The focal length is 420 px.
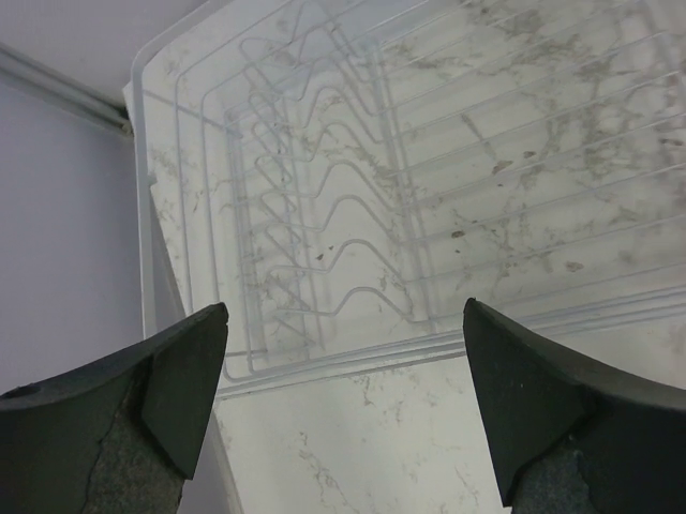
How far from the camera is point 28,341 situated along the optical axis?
36.3cm

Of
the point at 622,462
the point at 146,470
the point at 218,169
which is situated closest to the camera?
the point at 622,462

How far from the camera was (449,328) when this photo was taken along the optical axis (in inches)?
12.72

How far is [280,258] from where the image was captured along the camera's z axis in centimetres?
40.6

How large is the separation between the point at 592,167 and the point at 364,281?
0.191m

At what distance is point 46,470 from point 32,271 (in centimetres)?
42.3

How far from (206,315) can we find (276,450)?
0.294 meters

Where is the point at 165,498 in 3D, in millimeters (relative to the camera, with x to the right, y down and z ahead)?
(-44, 57, 99)

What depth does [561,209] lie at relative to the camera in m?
0.300

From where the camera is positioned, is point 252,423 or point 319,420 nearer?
point 319,420

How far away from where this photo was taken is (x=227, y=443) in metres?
0.402

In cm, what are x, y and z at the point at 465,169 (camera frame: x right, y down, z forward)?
(9.3, -7.1, 33.6)

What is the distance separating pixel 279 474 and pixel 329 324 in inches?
5.56

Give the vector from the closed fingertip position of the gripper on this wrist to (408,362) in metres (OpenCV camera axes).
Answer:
(0.049, 0.064, 0.184)

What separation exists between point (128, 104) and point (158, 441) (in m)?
0.584

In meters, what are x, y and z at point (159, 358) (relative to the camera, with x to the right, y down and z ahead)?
(-0.044, 0.023, 0.096)

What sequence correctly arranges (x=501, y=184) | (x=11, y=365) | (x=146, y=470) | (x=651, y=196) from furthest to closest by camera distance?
(x=11, y=365) > (x=501, y=184) > (x=651, y=196) > (x=146, y=470)

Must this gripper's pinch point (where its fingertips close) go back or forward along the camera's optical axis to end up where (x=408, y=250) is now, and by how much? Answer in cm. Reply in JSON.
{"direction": "forward", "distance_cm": 19.8}

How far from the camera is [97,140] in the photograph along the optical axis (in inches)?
21.92

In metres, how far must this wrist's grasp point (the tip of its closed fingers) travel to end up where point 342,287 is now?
0.222

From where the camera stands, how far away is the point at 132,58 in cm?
54.6

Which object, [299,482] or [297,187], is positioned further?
[297,187]

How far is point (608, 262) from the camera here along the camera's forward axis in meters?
0.281

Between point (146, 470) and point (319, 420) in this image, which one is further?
point (319, 420)

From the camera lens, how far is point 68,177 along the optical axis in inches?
19.22

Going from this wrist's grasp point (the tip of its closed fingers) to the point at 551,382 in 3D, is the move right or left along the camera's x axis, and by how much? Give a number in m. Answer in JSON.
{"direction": "right", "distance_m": 0.042}

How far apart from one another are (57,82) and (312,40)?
34.3 cm
